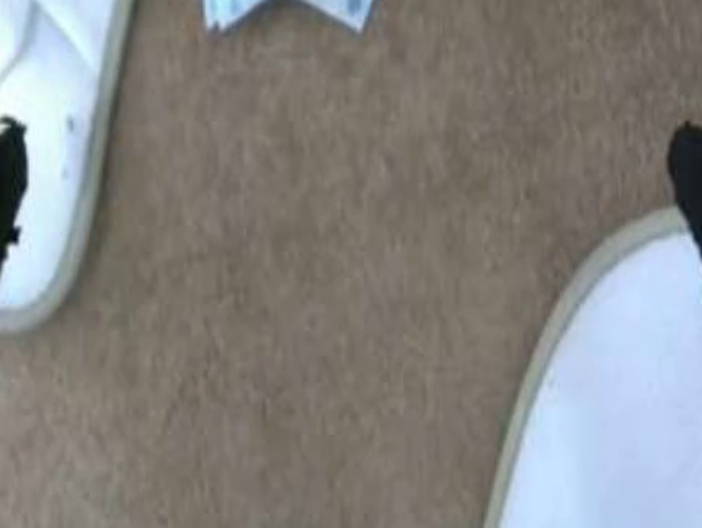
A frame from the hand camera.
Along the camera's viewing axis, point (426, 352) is 33.0 centimetres out.
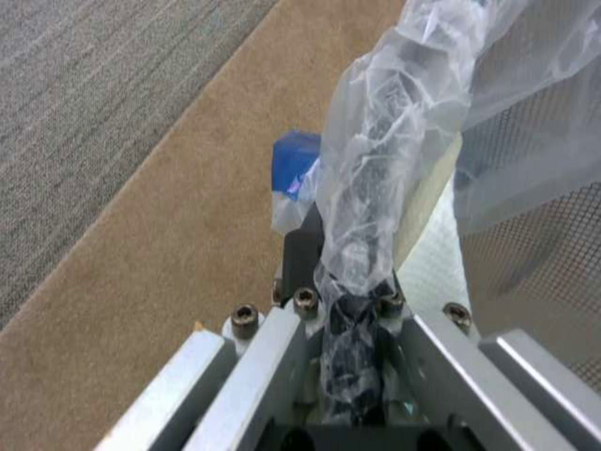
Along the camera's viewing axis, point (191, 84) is 58.9 centimetres out.
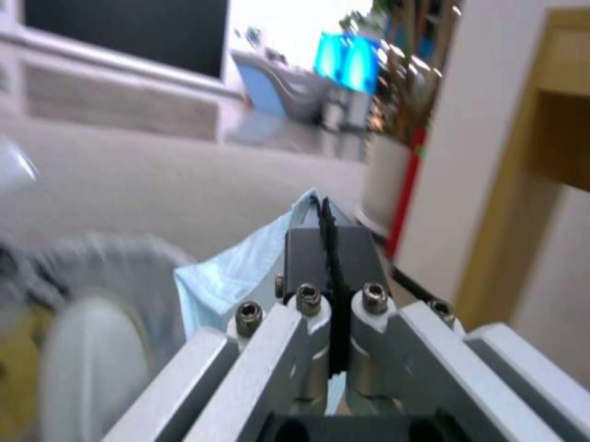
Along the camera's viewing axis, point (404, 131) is 175.0 centimetres out.
